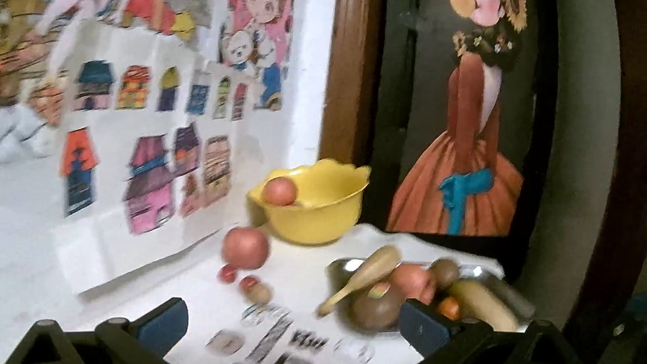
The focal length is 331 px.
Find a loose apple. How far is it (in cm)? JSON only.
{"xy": [245, 247], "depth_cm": 46.5}
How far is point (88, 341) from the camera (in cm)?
7.9
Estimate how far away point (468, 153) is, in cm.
99.9
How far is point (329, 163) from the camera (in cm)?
69.0
